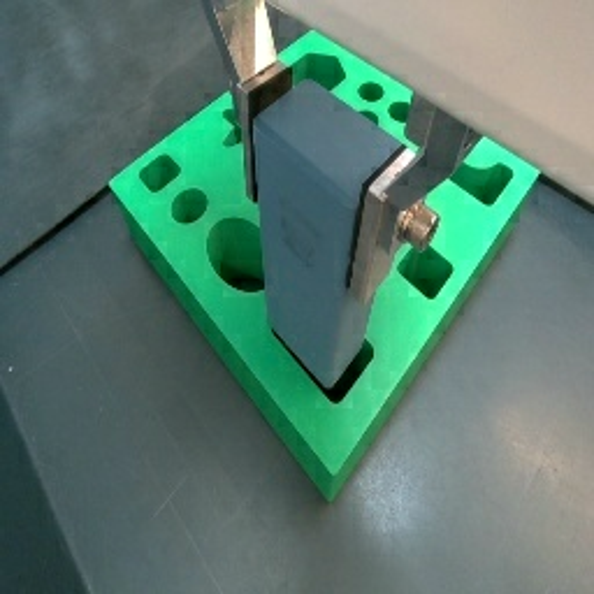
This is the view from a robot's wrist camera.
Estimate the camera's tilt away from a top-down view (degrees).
35
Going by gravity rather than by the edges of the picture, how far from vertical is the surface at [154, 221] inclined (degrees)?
90
